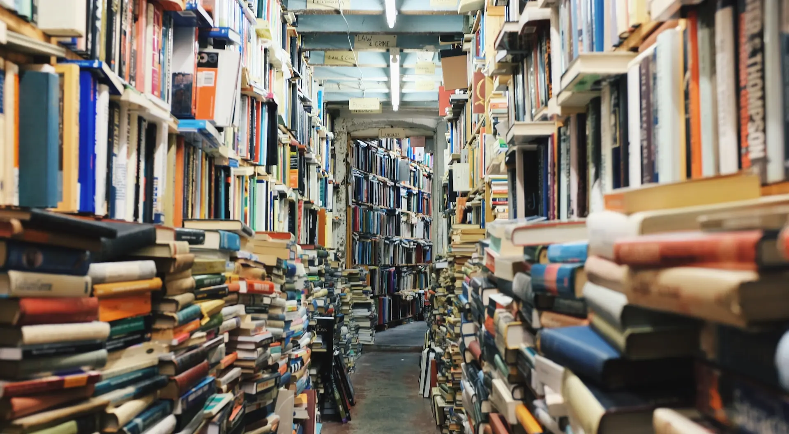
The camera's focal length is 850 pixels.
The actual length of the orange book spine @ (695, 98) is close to 24.0cm.
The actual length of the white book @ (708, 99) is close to 21.3cm.
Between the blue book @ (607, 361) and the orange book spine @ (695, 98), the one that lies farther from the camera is the orange book spine.
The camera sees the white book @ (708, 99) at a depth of 119.0cm.
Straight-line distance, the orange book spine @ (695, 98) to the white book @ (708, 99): 2.9cm.
